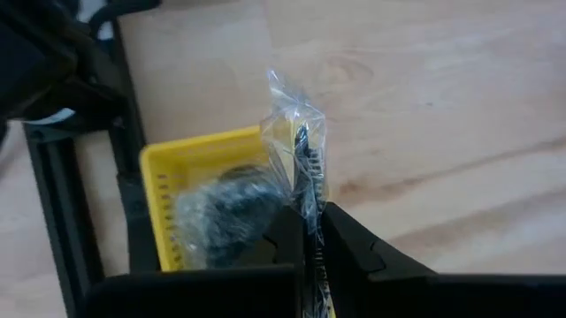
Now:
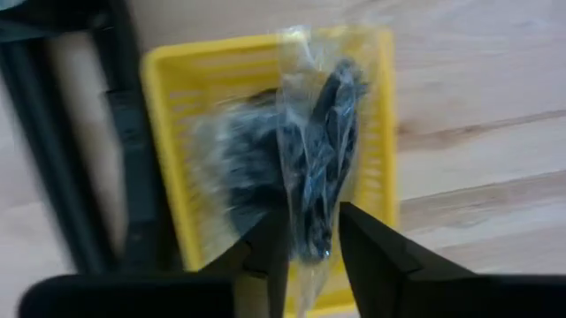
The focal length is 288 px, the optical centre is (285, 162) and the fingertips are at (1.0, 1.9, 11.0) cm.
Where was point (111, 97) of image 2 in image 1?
[121, 179]
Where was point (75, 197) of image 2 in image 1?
[84, 263]
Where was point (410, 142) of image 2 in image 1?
[365, 196]
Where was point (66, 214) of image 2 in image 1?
[75, 279]
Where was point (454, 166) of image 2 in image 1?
[401, 213]
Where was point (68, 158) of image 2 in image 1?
[81, 230]
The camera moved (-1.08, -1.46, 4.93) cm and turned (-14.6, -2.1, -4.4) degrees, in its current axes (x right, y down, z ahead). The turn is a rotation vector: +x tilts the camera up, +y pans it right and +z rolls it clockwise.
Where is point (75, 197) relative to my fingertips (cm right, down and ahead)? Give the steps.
Match in image 1: (84, 263)
Lens distortion: small
Corrected for the turn = (84, 263) rotated by (14.6, 2.1, 4.4) degrees = (104, 171)
Parallax in x = 104 - 75 = 29 px
Pixels from centre = 104 - 285 = -181 px
Depth = (focal length * move right - pixels from centre * move ahead) / parallax = (288 * (-1.08) - (-181) * 4.93) / 29 = (-311.04 - (-892.33)) / 29 = 581.29 / 29 = 20.0 cm
Right of the camera: about -14.8 cm
Down from the camera: about 2.5 cm
Offset = (right, down, depth) - fingertips = (-14.8, 2.5, 20.0) - (1.0, 1.9, 11.0) = (-15.8, 0.6, 9.0) cm
If I closed now, would that point be between the fingertips? no
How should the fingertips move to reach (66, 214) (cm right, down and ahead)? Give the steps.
Match in image 1: (75, 279)
Lens distortion: small
Corrected for the turn = (75, 279) rotated by (14.6, 2.1, 4.4) degrees = (97, 184)
Parallax in x = 97 - 66 = 31 px
Pixels from centre = 97 - 285 = -188 px
Depth = (focal length * move right - pixels from centre * move ahead) / parallax = (288 * (-1.08) - (-188) * 4.93) / 31 = (-311.04 - (-926.84)) / 31 = 615.8 / 31 = 19.9 cm
Right of the camera: about -15.4 cm
Down from the camera: about 3.6 cm
Offset = (right, down, depth) - fingertips = (-15.4, 3.6, 19.9) - (1.0, 1.9, 11.0) = (-16.4, 1.7, 8.9) cm
If I closed now, would that point be between the fingertips? no
